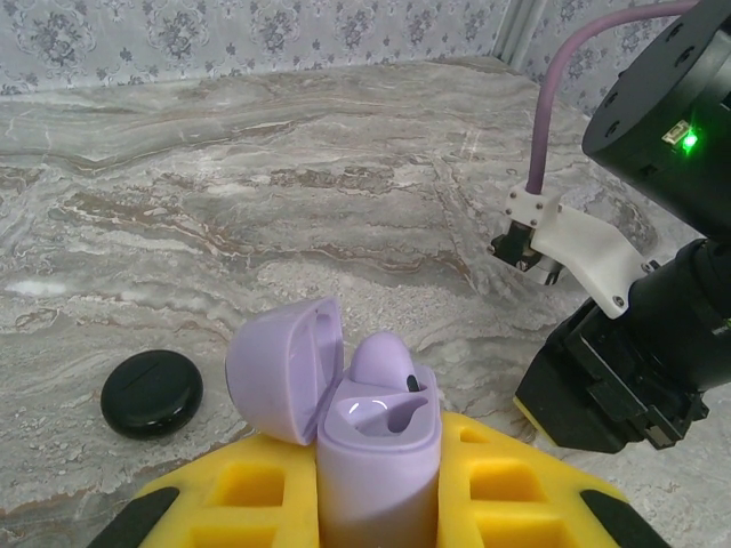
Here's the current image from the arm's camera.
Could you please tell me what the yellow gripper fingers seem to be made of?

Plastic or a rubbery material

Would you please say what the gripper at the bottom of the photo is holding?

An open lilac earbud case

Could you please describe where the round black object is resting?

The round black object is on the marble-patterned surface.

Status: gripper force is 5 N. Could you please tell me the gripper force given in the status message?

The reported gripper force is 5 N.

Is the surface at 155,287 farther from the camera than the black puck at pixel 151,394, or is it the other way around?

That would be the surface at 155,287.

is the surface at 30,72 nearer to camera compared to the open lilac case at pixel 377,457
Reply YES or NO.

NO

